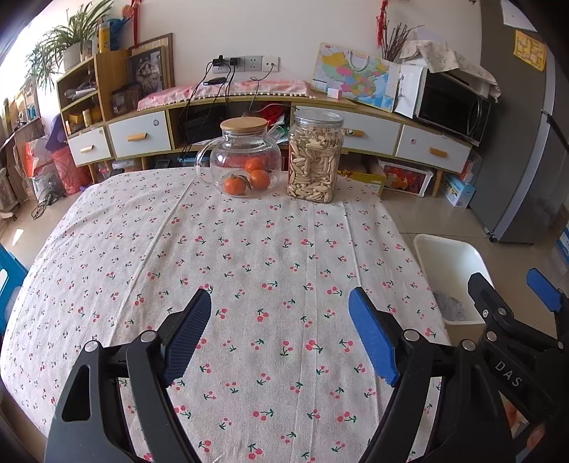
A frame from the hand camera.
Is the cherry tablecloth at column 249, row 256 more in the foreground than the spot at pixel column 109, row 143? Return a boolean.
true
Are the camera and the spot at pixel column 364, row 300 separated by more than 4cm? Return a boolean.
true
